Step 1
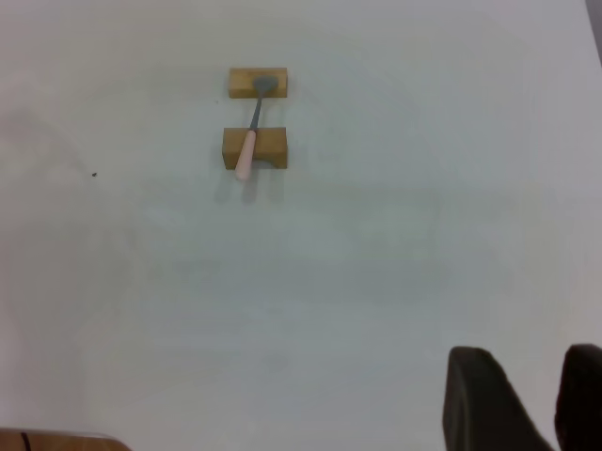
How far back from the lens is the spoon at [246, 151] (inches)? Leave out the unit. 21.1
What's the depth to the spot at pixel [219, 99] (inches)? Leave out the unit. 23.6
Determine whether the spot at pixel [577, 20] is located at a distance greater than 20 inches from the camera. yes
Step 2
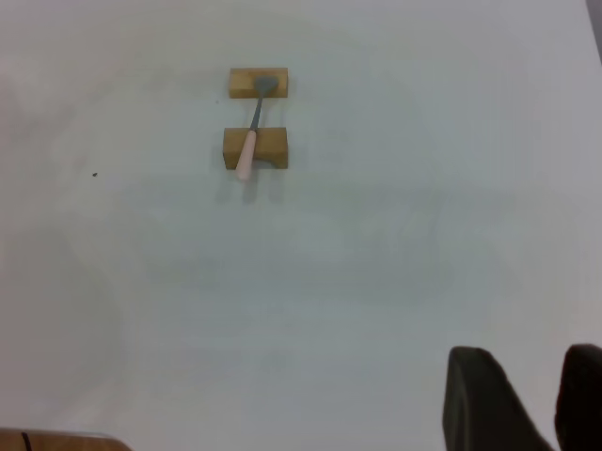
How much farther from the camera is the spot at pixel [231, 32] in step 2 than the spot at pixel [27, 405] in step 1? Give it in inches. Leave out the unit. 7.3
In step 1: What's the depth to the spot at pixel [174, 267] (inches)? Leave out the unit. 20.2
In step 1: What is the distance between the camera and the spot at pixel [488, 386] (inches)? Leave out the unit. 4.1
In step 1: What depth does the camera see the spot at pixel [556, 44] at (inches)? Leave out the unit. 24.9
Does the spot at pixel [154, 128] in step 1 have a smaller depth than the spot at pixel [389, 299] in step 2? no
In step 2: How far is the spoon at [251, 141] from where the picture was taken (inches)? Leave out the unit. 21.3
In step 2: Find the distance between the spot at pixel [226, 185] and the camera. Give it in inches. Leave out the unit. 21.7
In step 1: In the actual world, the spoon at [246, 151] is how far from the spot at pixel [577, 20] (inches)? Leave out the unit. 16.3
